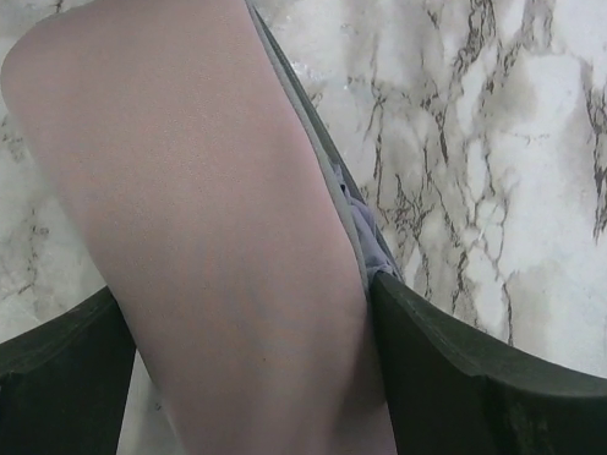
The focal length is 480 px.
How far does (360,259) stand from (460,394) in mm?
52

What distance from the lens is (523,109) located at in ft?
0.664

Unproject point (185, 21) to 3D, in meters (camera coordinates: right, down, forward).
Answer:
(-0.028, -0.049, 0.113)

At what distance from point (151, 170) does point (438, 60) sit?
0.442ft

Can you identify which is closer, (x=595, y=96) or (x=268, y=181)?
(x=268, y=181)

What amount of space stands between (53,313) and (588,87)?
0.763 ft

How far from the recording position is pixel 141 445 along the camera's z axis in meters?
0.172

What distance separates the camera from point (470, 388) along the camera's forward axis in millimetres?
78

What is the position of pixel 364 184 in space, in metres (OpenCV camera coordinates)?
(0.023, -0.017, 0.189)

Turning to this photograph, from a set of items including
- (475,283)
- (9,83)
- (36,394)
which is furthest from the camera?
(475,283)

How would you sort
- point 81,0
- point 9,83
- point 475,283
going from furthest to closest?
point 475,283
point 81,0
point 9,83

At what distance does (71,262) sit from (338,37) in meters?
0.132

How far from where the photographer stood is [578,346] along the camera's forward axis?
0.206 meters

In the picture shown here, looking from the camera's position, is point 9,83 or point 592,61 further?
point 592,61

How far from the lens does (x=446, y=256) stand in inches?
7.68

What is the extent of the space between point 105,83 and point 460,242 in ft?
0.476

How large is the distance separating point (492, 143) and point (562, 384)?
149mm

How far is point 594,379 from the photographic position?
0.241 feet

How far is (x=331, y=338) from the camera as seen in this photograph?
0.122 metres

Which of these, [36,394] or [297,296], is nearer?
[36,394]

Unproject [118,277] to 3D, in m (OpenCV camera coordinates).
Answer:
(-0.044, 0.012, 0.113)

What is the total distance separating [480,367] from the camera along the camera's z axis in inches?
3.13

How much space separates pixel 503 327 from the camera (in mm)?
199
